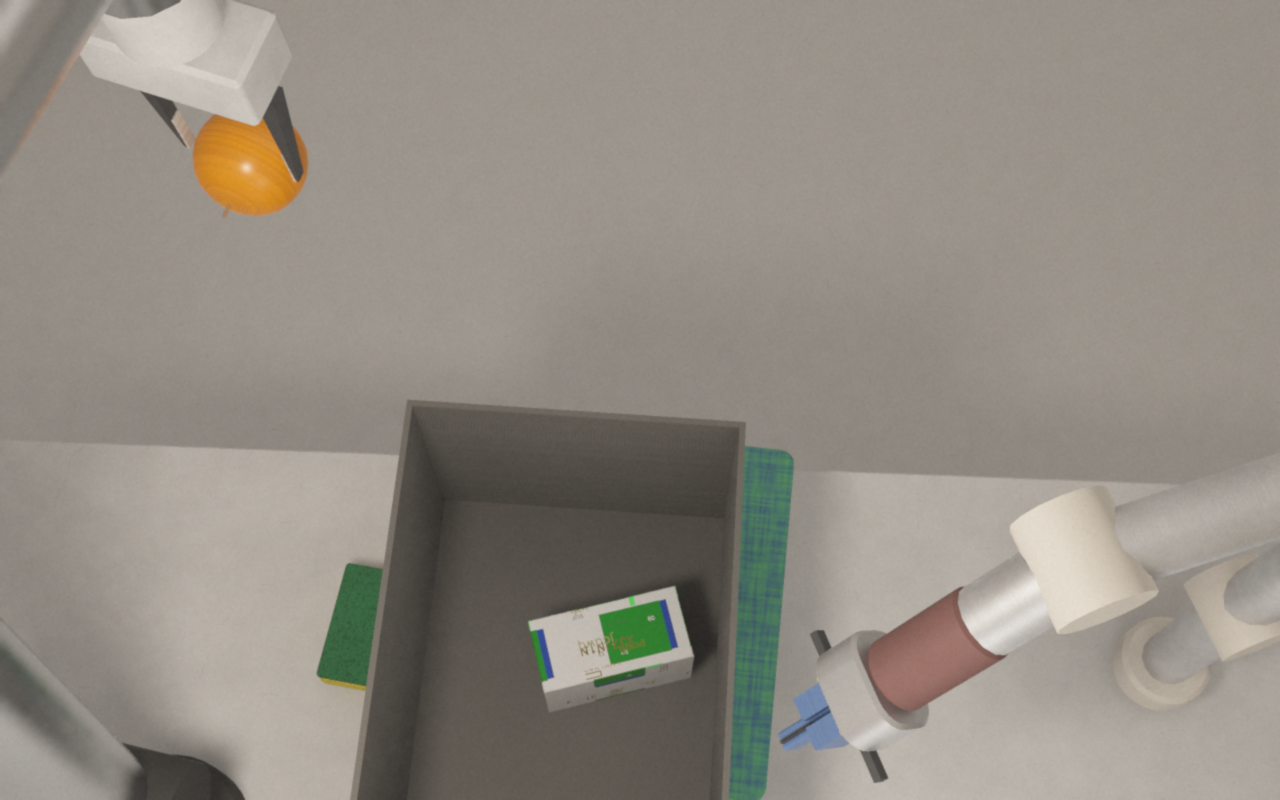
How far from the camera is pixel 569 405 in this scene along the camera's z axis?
2.131m

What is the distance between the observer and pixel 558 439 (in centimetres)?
119.3

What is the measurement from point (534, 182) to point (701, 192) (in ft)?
0.831

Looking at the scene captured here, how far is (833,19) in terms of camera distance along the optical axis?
2395mm

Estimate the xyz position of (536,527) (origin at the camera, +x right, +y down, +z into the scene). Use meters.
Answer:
(-0.092, 0.114, 1.339)

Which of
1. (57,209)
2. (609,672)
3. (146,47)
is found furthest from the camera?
(57,209)

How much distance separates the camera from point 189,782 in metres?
1.074

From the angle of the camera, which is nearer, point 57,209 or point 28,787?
point 28,787

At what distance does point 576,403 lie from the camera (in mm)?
2132

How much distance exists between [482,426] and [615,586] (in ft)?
0.734

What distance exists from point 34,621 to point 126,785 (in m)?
0.363

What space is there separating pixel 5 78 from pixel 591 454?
0.623 metres

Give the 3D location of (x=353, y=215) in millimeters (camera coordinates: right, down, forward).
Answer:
(-429, -277, 2251)

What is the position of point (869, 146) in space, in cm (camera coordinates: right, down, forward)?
(35.2, -38.9, 230.2)

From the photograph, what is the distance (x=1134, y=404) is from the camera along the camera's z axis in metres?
2.135

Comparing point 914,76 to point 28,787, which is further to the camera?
point 914,76

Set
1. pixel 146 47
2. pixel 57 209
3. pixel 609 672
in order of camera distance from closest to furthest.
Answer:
pixel 146 47 → pixel 609 672 → pixel 57 209

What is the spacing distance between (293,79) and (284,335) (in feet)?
1.456

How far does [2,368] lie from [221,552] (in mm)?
998

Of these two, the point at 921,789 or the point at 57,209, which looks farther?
the point at 57,209

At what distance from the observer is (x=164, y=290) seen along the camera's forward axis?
7.220 ft

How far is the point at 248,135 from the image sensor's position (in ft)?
3.414

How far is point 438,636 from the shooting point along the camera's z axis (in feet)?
4.263
